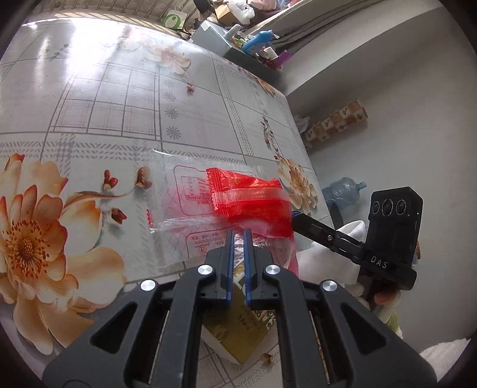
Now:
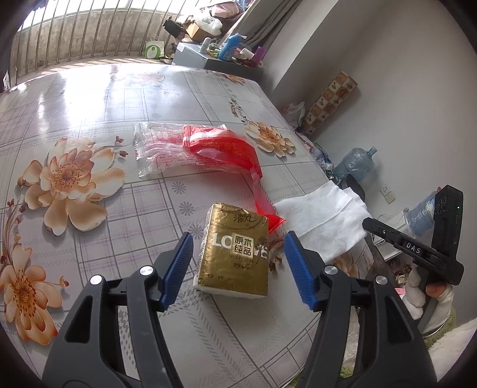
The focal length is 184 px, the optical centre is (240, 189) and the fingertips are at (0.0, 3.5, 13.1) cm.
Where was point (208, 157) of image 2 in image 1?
[254, 232]
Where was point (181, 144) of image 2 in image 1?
[212, 208]
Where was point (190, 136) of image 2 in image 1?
[223, 193]
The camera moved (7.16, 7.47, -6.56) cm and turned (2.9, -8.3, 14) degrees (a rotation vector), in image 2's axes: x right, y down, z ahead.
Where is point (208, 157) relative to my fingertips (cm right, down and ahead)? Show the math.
Same point in image 1: (254, 232)
Lens distortion: small
With the camera's turn undone = (254, 232) rotated by (-2.9, 8.3, -14) degrees = (293, 235)
Shift in x = 293 - 208 = 85 px
Pixels from centre = 293 - 240 = 53 px
Depth = (focal length * move right - pixels from centre * move ahead) / shift = (184 * 7.16 - 53 * (-6.56)) / 85 = (1317.44 - (-347.68)) / 85 = 1665.12 / 85 = 19.6 cm
Right of the camera = (x - centre x) * depth / focal length = (208 - 240) * 19.6 / 184 = -3.4 cm
Down from the camera = (y - centre y) * depth / focal length = (157 - 189) * 19.6 / 184 = -3.4 cm
Offset = (right, down, depth) - fingertips = (-3.4, -3.4, 19.6) - (0.0, 3.5, 13.1) = (-3.4, -6.9, 6.5) cm
Between the fingers? no
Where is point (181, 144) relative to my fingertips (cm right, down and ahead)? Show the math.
Same point in image 1: (212, 208)
Lens distortion: small
With the camera's turn undone = (212, 208) rotated by (-2.9, 8.3, -14) degrees = (245, 220)
Shift in y = 220 - 144 = 76 px
Pixels from centre = 220 - 189 = 31 px
Depth = (focal length * move down - pixels from centre * move ahead) / shift = (184 * 7.47 - 31 * (-6.56)) / 76 = (1374.48 - (-203.36)) / 76 = 1577.84 / 76 = 20.8 cm
Right of the camera: about -7.1 cm
Down from the camera: about -5.4 cm
Offset = (right, down, depth) - fingertips = (-7.1, -5.4, 20.8) - (0.0, 3.5, 13.1) = (-7.1, -8.9, 7.7) cm
Between the fingers? no
